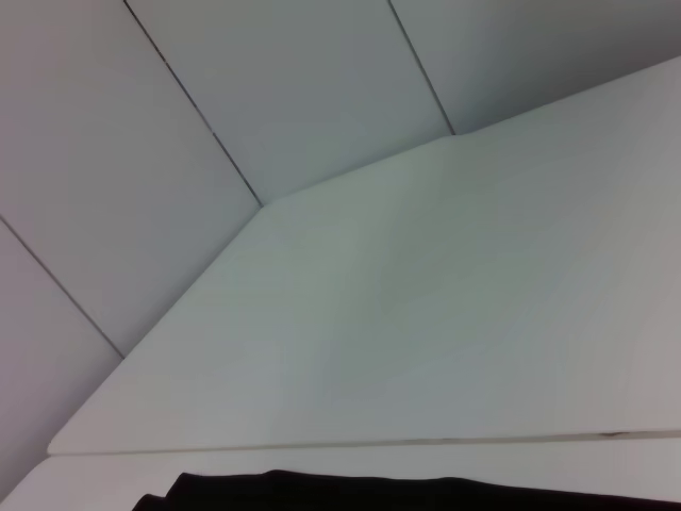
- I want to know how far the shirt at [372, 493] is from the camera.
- It's roughly 44.6 cm from the lens.
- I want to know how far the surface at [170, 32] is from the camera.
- It's roughly 105.5 cm from the lens.
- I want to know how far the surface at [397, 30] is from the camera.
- It's roughly 92.4 cm from the lens.
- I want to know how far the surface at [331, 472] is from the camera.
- It's roughly 49.0 cm from the lens.
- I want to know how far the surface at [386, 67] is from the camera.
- It's roughly 96.1 cm from the lens.
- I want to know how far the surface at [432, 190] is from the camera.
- It's roughly 84.0 cm from the lens.
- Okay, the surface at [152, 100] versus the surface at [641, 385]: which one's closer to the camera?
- It looks like the surface at [641, 385] is nearer.
